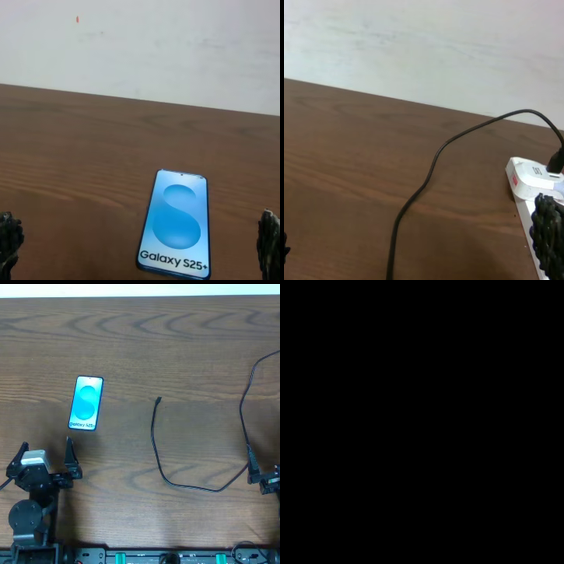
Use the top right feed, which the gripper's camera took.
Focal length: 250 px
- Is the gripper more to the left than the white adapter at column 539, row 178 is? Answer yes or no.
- yes
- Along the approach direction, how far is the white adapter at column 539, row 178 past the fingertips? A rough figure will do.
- 20 centimetres
